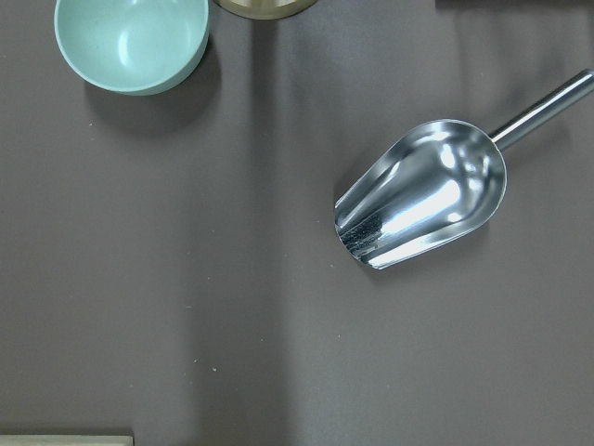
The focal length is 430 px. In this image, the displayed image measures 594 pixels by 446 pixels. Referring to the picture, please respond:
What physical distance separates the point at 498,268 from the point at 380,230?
4.44 inches

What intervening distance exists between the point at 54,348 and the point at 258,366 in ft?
0.64

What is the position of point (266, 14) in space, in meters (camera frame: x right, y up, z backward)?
(-0.030, 0.198, -0.411)

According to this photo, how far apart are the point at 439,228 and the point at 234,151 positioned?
0.655 feet

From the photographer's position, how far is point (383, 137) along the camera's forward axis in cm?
40.2

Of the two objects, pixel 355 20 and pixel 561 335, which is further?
pixel 355 20

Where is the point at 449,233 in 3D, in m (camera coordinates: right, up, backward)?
(0.129, -0.010, -0.365)

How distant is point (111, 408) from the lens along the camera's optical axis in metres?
0.40

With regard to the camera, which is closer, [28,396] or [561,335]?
[561,335]

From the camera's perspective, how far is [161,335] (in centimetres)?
39.9

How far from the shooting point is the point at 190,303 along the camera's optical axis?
40.0 centimetres

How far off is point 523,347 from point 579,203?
0.14 metres

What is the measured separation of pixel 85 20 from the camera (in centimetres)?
39.4

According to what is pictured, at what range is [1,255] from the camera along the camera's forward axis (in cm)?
41.5

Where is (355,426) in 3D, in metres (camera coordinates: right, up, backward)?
(0.051, -0.182, -0.383)

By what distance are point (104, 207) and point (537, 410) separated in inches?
17.16

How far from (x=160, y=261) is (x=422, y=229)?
242 millimetres

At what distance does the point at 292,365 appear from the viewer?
1.280 ft

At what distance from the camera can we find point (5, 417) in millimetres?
402

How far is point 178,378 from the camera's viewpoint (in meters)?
0.40
